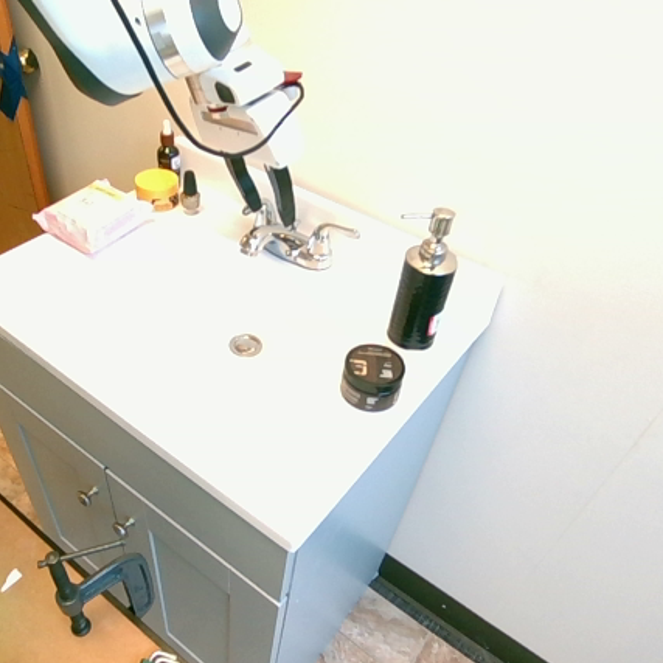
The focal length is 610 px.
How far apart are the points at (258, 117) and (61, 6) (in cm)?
21.6
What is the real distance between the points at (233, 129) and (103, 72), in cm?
18.3
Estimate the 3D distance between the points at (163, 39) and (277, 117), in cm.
14.7
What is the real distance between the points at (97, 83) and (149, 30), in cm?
8.0
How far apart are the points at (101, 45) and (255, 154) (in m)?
0.21
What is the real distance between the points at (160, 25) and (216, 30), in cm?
5.2
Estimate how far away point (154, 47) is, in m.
0.59
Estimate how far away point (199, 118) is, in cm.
81.0
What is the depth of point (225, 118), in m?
0.75
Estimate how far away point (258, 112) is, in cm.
66.2
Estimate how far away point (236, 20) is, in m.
0.61
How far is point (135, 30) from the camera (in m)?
0.58
